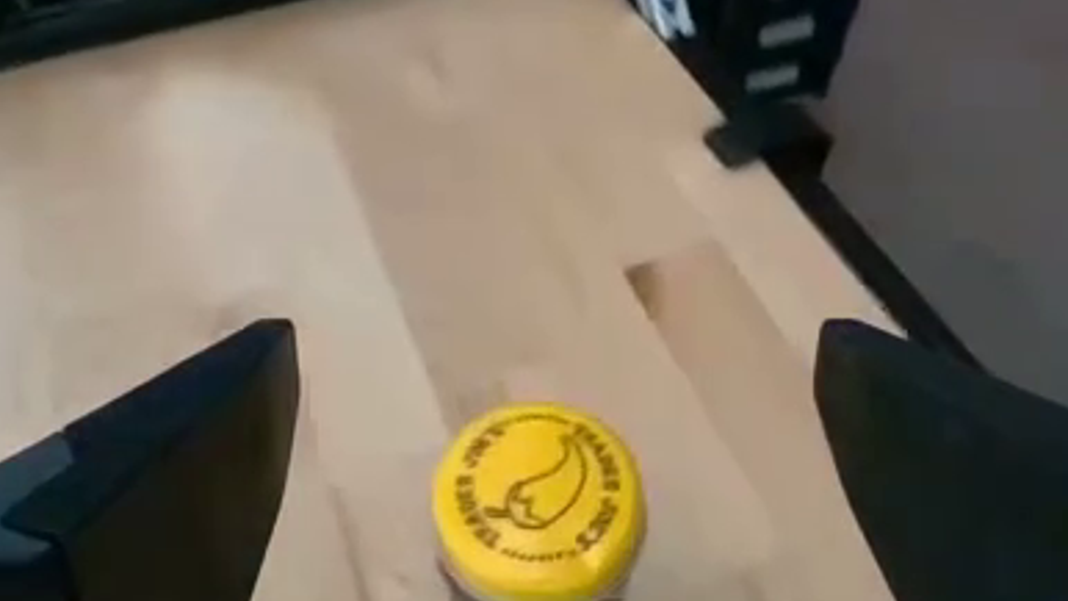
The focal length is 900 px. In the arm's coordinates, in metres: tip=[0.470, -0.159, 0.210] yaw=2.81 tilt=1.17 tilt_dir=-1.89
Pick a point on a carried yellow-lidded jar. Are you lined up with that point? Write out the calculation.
Carried yellow-lidded jar: pixel (540, 516)
Spot straight below the gripper: below the image
Error right in the image ≈ 0.003 m
Error up in the image ≈ 0.033 m
Image right, in the arm's axes = (cos(yaw), sin(yaw)) = (cos(2.81), sin(2.81)) = (-0.946, 0.326)
Image up, in the arm's axes = (-sin(yaw), cos(yaw)) = (-0.326, -0.946)
Move = error right · image right + error up · image up = 0.003 · (-0.946, 0.326) + 0.033 · (-0.326, -0.946) = (-0.014, -0.030) m
New position = tip + move = (0.470, -0.159) + (-0.014, -0.030) = (0.456, -0.189) m
Distance to move = √((-0.014)² + (-0.030)²) = 0.033 m
Lined up (within 0.02 m)? 0.033 ≥ 0.02, so no
